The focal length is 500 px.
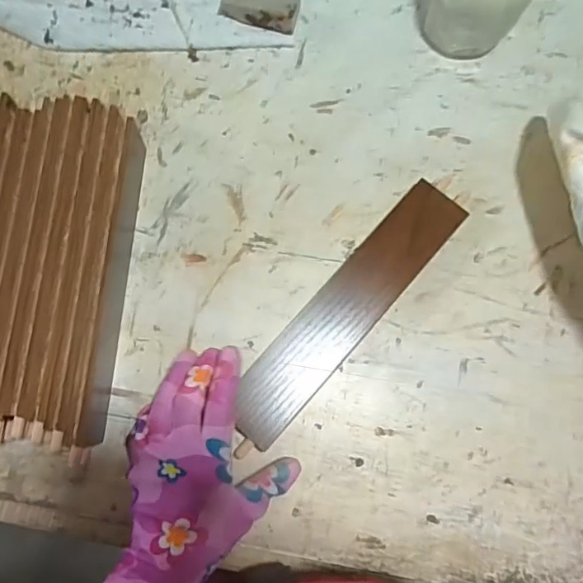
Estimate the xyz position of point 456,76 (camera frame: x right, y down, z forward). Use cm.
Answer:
(14.8, -19.7, 48.6)

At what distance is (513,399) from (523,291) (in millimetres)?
90

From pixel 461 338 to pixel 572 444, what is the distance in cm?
11.5

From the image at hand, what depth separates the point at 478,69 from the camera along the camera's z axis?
49.0 cm

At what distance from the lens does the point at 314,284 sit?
42.5 centimetres

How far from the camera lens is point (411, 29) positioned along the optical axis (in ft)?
1.607

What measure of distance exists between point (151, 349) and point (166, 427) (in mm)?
81

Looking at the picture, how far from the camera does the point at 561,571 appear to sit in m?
0.392

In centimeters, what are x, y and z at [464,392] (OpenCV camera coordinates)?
(13.7, 8.2, 41.8)

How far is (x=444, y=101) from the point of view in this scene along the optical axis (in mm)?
476

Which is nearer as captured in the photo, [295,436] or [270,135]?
[295,436]

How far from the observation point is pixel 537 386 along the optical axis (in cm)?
42.2

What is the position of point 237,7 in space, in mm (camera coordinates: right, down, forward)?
(-51, -257, 460)

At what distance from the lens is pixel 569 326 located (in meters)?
0.436

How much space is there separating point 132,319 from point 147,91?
21.4 centimetres

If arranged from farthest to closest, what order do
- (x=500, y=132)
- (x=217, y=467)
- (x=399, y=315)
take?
1. (x=500, y=132)
2. (x=399, y=315)
3. (x=217, y=467)

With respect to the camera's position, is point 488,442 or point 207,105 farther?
point 207,105

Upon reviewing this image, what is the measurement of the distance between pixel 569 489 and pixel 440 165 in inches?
11.07

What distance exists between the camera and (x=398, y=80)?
474mm

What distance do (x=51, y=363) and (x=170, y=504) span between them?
132mm

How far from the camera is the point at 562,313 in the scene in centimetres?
43.9

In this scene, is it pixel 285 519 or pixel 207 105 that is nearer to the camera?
pixel 285 519

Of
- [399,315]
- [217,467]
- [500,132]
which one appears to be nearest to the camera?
[217,467]
